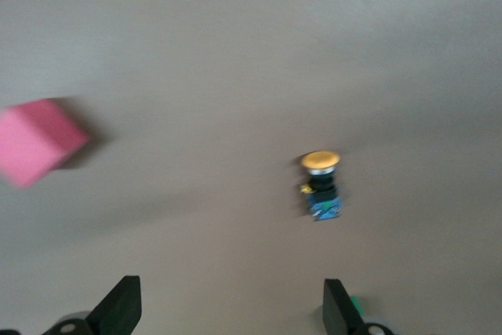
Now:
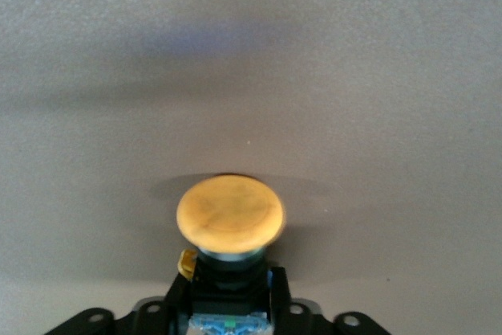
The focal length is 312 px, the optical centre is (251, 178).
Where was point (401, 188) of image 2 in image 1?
[367, 147]
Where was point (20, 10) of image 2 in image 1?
[248, 112]
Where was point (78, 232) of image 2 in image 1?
[253, 188]
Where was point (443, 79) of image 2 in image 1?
[368, 110]
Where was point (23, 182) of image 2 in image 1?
[236, 169]
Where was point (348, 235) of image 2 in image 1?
[353, 169]
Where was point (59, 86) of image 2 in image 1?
[255, 132]
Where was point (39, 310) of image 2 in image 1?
[228, 236]
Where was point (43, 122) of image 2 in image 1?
[248, 145]
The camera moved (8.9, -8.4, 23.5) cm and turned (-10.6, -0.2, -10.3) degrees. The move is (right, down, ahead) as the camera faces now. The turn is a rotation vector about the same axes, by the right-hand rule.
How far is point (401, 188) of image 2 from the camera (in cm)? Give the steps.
In image 1: (367, 147)
Lens distortion: small
With the camera's turn undone = (367, 147) rotated by (10.6, 0.2, 10.3) degrees = (381, 110)
Shift in y = 110 - 188 = -78 px
Pixels from centre = 110 - 178 = -68 px
Depth = (focal length × move down - pixels from centre × move ahead) / shift = (312 × (-8.4) - (-68) × 23.5) / (-78) = (-2620.8 - (-1598)) / (-78) = -1022.8 / (-78) = 13.1 cm
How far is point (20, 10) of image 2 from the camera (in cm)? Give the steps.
In image 1: (248, 112)
Lens distortion: small
With the camera's turn undone = (248, 112) rotated by (10.6, 0.2, 10.3) degrees = (267, 49)
Shift in x = 267 - 20 = 247 px
Pixels from centre = 267 - 251 = 16 px
Depth = (focal length × move right - pixels from centre × move ahead) / shift = (312 × 8.9 - 16 × 23.5) / 247 = (2776.8 - 376) / 247 = 2400.8 / 247 = 9.7 cm
